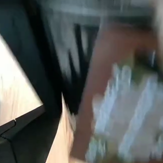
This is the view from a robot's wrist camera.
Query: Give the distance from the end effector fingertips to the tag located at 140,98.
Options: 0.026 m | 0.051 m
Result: 0.051 m
